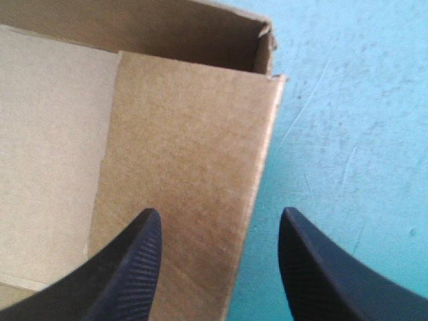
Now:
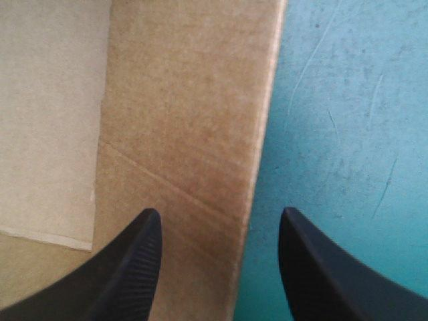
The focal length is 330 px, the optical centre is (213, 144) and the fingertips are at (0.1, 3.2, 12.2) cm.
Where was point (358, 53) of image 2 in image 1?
[335, 125]
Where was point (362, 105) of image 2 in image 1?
[335, 174]
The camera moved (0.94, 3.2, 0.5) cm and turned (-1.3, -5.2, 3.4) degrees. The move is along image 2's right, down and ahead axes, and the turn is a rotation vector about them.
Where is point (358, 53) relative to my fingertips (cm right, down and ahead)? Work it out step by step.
Match in image 1: (335, 125)
Lens distortion: small
Corrected for the turn = (335, 125) rotated by (1.3, 5.2, -3.4) degrees = (369, 108)
Shift in y = 108 - 53 = 55 px
Pixels from centre = 108 - 144 = -36 px
Depth = (focal length × move down - pixels from centre × move ahead) / shift = (330 × 3.2 - (-36) × 0.5) / 55 = (1056 - (-18)) / 55 = 1074 / 55 = 19.5 cm
Right of the camera = (x - centre x) × depth / focal length = (358 - 213) × 19.5 / 330 = 8.6 cm
Down from the camera = (y - centre y) × depth / focal length = (53 - 144) × 19.5 / 330 = -5.4 cm
From the fingertips = (right, down, depth) - fingertips = (8.6, -5.4, 19.5) - (0.1, 3.2, 12.2) = (8.5, -8.6, 7.3) cm
Between the fingers? no
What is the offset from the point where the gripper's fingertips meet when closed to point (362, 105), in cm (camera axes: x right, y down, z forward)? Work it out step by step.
Match in image 1: (335, 174)
Lens distortion: small
Corrected for the turn = (335, 174) rotated by (1.3, 5.2, -3.4) degrees = (372, 159)
Shift in y = 159 - 105 = 54 px
Pixels from centre = 159 - 144 = 15 px
Depth = (focal length × move down - pixels from centre × move ahead) / shift = (330 × 3.2 - 15 × 0.5) / 54 = (1056 - 7.5) / 54 = 1048.5 / 54 = 19.4 cm
Right of the camera = (x - centre x) × depth / focal length = (362 - 213) × 19.4 / 330 = 8.8 cm
Down from the camera = (y - centre y) × depth / focal length = (105 - 144) × 19.4 / 330 = -2.3 cm
From the fingertips = (right, down, depth) - fingertips = (8.8, -2.3, 19.4) - (0.1, 3.2, 12.2) = (8.7, -5.5, 7.2) cm
Between the fingers? no
